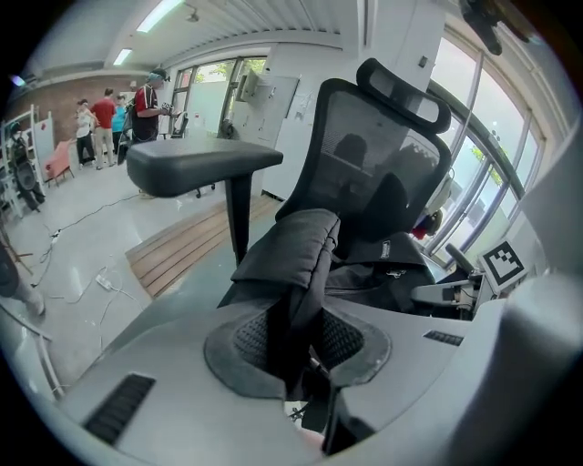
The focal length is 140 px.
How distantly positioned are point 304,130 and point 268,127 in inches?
20.07

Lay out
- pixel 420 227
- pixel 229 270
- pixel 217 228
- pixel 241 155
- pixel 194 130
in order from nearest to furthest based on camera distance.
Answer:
pixel 241 155 → pixel 229 270 → pixel 217 228 → pixel 420 227 → pixel 194 130

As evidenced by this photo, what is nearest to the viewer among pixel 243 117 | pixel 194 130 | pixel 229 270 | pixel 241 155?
pixel 241 155

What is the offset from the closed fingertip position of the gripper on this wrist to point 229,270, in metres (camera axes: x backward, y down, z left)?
(-0.769, 0.224, 0.453)

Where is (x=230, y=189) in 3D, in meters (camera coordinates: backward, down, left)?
(-0.181, -0.058, 0.090)

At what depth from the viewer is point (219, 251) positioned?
993 mm

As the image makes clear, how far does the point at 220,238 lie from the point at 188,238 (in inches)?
12.16

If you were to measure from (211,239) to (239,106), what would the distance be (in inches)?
76.03

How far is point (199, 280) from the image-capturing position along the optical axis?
2.453ft

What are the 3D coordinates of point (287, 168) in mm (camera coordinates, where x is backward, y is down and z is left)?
(-1728, -820, 83)

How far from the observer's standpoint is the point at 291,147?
1.582 meters

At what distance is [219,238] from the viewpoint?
1145 mm

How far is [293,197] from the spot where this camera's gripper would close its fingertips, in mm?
374

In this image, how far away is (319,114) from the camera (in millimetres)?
355

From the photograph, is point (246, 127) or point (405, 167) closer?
point (405, 167)

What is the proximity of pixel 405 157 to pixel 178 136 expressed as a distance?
4097mm

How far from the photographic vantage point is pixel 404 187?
1.245ft

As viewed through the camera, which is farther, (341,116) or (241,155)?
(341,116)

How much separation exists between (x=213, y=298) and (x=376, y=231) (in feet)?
2.914

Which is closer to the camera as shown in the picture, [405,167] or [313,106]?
[405,167]

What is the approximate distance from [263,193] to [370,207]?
1873mm

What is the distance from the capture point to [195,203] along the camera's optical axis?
161.3cm

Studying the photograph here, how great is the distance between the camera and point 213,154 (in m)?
0.085

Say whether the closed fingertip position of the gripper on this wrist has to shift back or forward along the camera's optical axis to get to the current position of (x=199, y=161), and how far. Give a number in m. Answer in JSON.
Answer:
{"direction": "back", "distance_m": 0.036}

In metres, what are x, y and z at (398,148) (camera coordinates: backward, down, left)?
(-0.347, -0.269, -0.343)

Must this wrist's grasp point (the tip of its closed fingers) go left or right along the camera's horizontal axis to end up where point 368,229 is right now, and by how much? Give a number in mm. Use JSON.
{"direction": "right", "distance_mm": 256}

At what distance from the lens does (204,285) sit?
0.737m
